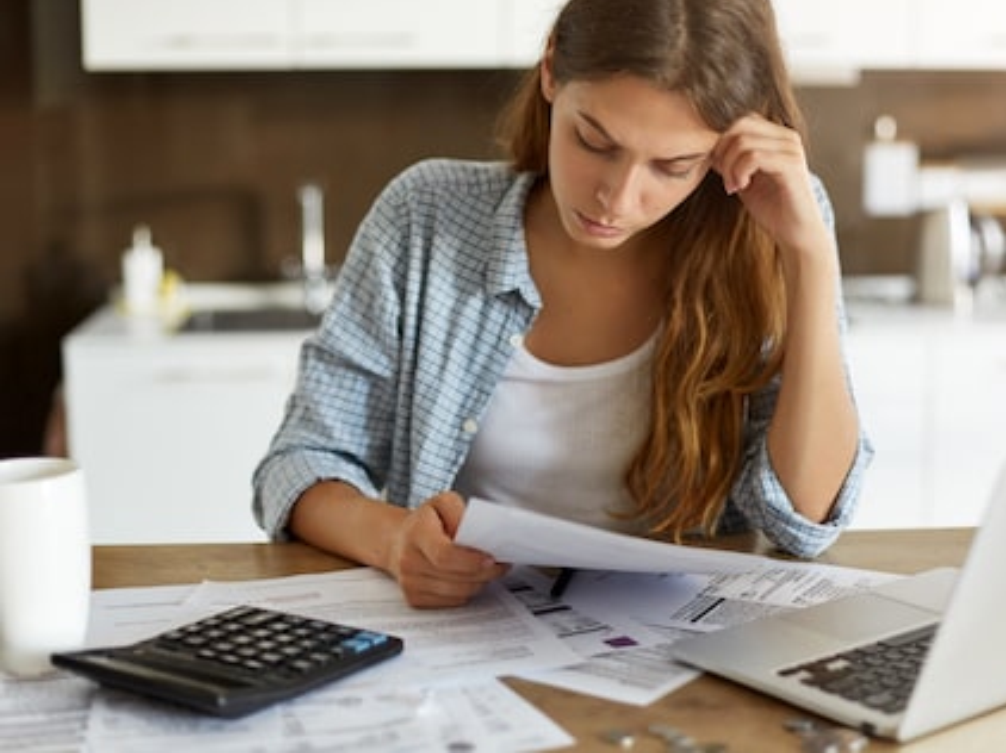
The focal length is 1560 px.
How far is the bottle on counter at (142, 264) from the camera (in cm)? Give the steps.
Opposite edges: (140, 224), (144, 315)
Actual span ≈ 19.9 cm
Apparent span = sqrt((144 - 140)^2 + (315 - 224)^2) = 91 px
Depth = focal length * actual span / apparent span = 1560 * 19.9 / 91 = 341.1 cm
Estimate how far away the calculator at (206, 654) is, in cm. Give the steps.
Opposite edges: (53, 662), (403, 643)
Actual span ≈ 24.3 cm
Apparent span = sqrt((403 - 53)^2 + (662 - 643)^2) = 351 px
Depth = focal length * actual span / apparent span = 1560 * 24.3 / 351 = 108.0 cm
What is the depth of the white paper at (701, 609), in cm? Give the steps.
Opposite edges: (507, 584), (898, 577)
Actual span ≈ 32.5 cm
Apparent span = sqrt((898 - 507)^2 + (584 - 577)^2) = 391 px
Depth = focal length * actual span / apparent span = 1560 * 32.5 / 391 = 129.7 cm
